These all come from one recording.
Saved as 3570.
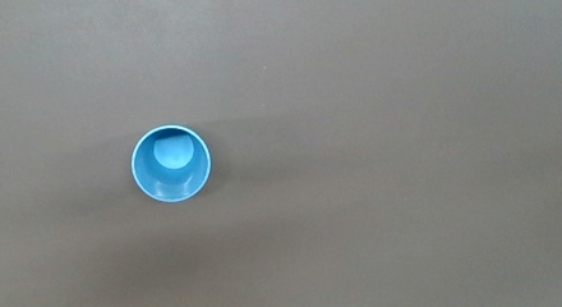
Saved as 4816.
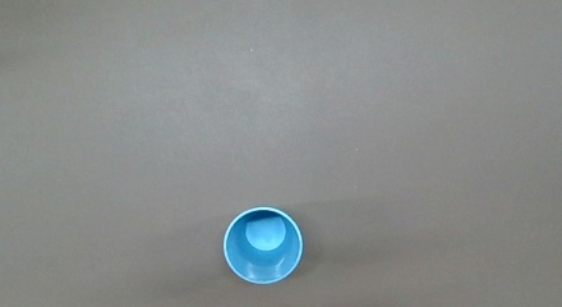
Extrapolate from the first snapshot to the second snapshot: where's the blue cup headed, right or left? right
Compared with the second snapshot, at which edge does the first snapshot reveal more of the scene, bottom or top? bottom
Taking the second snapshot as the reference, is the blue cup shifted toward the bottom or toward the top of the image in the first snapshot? toward the top
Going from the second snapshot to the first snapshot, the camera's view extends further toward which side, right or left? right
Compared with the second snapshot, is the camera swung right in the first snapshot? yes
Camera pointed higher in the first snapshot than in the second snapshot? no
